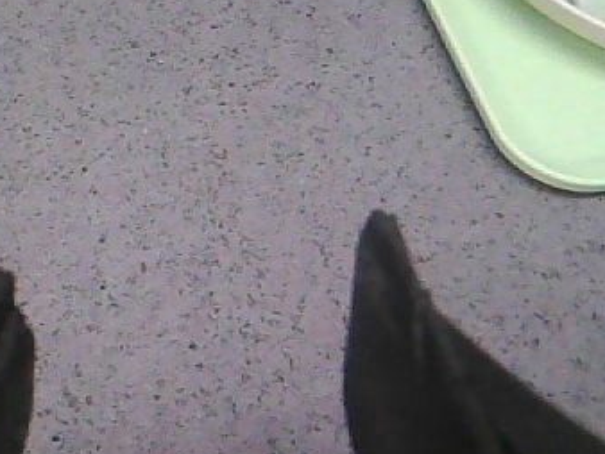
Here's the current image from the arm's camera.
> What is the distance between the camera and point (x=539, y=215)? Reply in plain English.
Point (x=539, y=215) sits about 358mm away.
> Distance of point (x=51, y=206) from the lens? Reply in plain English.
About 336mm.
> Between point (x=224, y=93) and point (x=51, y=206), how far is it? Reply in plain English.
Looks like 89mm.
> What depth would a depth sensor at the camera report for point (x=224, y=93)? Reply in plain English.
371mm from the camera.
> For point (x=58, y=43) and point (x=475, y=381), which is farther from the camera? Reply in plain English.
Point (x=58, y=43) is further.
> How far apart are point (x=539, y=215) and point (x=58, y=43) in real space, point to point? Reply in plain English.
My estimate is 214mm.
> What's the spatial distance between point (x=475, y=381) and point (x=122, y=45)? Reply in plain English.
Straight line: 317mm.
